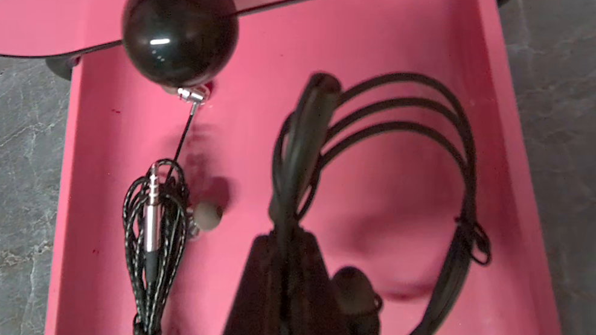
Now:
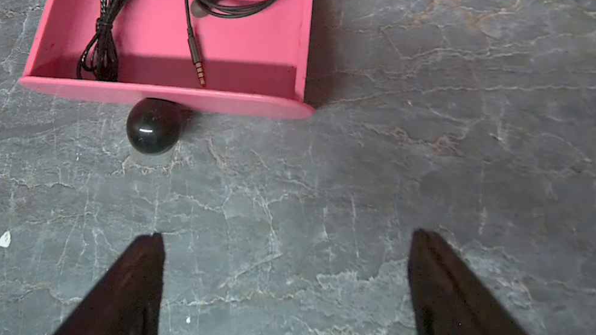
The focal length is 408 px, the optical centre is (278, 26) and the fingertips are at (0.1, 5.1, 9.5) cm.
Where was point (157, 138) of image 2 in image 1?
out of view
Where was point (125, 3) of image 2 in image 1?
[171, 285]
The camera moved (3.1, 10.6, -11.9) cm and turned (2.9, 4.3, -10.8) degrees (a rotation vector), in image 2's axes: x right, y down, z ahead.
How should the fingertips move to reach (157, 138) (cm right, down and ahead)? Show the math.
Match in image 1: out of view, so can't triangulate
Estimated depth ~ 22.1 cm
Right of the camera ~ -6.6 cm
Down from the camera ~ 5.7 cm
Offset = (right, down, depth) - fingertips = (-6.6, 5.7, 22.1) - (0.1, 5.1, 9.5) = (-6.7, 0.6, 12.6) cm
Between the fingers? no
